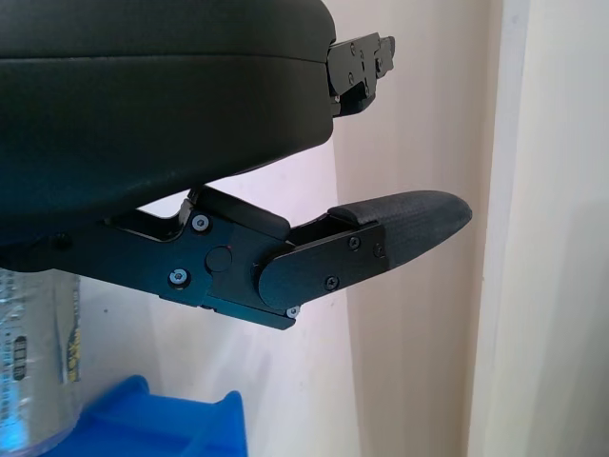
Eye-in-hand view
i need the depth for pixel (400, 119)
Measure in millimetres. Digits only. 475
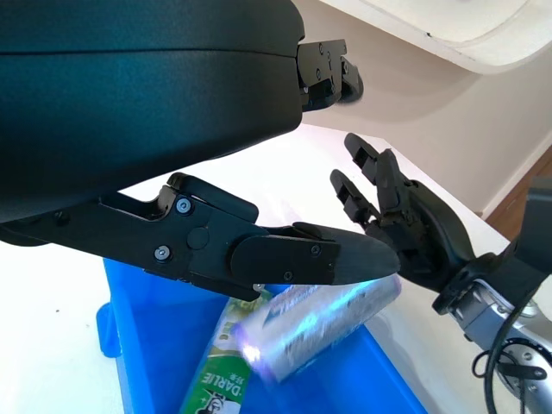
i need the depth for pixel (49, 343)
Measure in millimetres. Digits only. 209
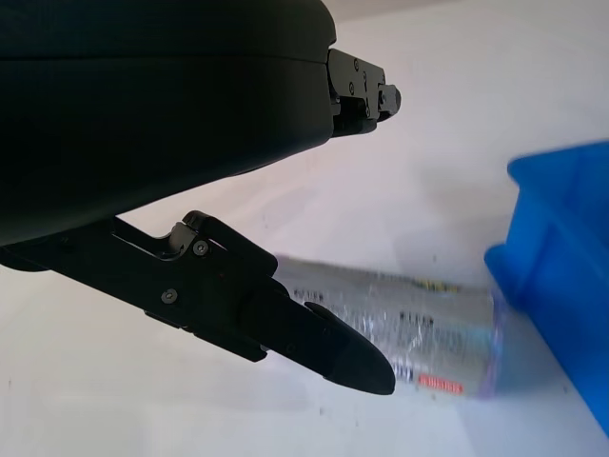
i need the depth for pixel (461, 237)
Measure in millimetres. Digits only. 221
